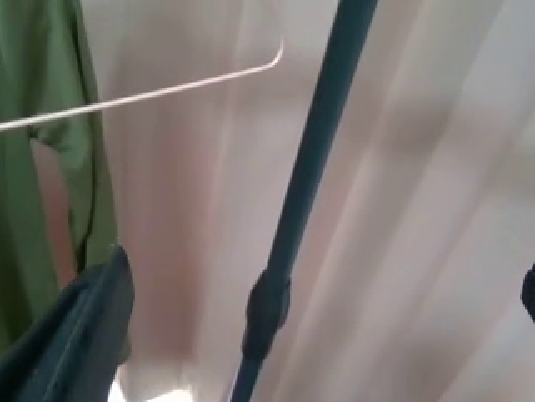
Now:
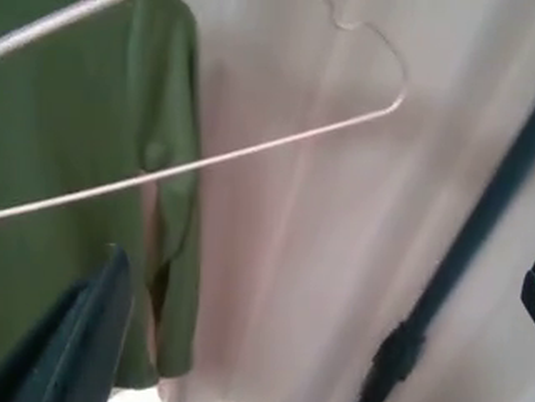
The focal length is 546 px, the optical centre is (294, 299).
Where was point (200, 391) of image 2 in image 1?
[153, 371]
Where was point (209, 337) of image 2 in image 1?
[148, 314]
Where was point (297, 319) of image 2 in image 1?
[232, 294]
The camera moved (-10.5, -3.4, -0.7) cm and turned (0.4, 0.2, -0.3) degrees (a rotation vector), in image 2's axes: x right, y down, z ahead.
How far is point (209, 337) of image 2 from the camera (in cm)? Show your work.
In image 1: (148, 314)
Lens distortion: small
With the camera's turn undone = (148, 314) rotated by (-0.4, -0.2, 0.3) degrees = (146, 317)
Disparity in x = 146 − 209 = -63 px
Pixels from centre = 146 − 294 = -148 px
Depth = (focal length × move right − pixels from centre × move ahead) ÷ disparity = (546 × (-10.5) − (-148) × (-0.7)) ÷ (-63) = (-5733 − 103.6) ÷ (-63) = -5836.6 ÷ (-63) = 92.6 cm
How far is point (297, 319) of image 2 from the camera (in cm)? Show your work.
In image 1: (232, 294)
Lens distortion: small
With the camera's turn undone = (232, 294) rotated by (-0.4, -0.2, 0.3) degrees = (230, 297)
Disparity in x = 230 − 297 = -67 px
Pixels from centre = 230 − 294 = -64 px
Depth = (focal length × move right − pixels from centre × move ahead) ÷ disparity = (546 × (-10.5) − (-64) × (-0.7)) ÷ (-67) = (-5733 − 44.8) ÷ (-67) = -5777.8 ÷ (-67) = 86.2 cm
